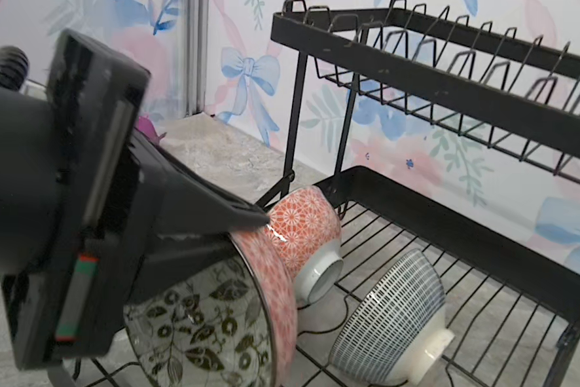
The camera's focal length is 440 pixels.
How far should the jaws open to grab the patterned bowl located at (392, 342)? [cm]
Around 9.3 cm, I'd say.
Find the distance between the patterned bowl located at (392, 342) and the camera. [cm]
Around 31.5 cm.
